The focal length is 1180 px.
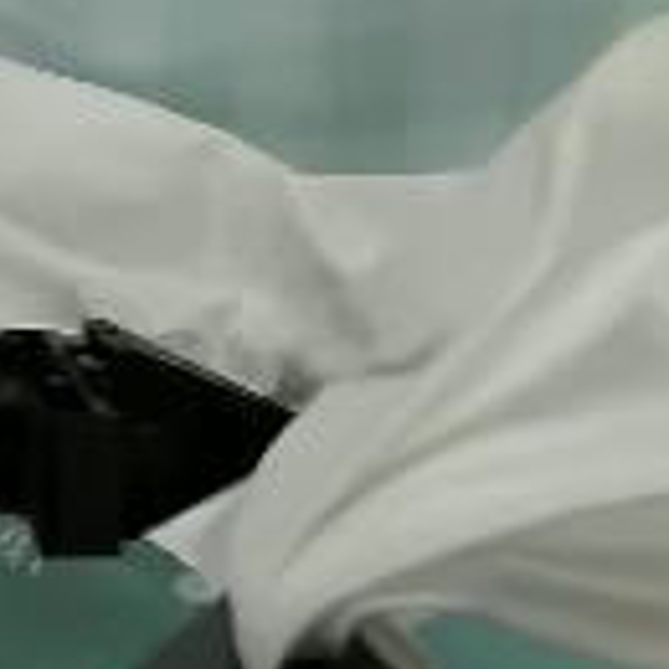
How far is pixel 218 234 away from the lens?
474mm

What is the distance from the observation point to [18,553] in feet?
1.698

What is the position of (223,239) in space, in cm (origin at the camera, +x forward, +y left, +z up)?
(47.3, 4.4, 3.8)

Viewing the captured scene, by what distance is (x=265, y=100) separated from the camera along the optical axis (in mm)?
492

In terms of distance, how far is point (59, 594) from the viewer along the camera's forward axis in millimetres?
507

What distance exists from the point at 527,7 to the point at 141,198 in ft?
0.548

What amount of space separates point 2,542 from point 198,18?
0.812ft

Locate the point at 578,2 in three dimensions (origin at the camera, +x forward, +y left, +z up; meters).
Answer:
(0.438, -0.087, 0.119)

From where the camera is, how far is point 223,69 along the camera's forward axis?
0.502 m

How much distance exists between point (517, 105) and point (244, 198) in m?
0.110

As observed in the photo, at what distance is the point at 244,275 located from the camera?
46.5 cm

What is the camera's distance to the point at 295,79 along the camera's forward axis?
0.487m

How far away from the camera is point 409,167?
0.461 m

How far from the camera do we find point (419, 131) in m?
0.460

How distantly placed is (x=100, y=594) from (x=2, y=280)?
0.141 m

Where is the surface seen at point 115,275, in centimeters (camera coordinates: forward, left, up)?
(48.2, 9.0, 2.4)

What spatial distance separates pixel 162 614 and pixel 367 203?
0.189 meters

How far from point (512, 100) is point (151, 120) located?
0.493 feet
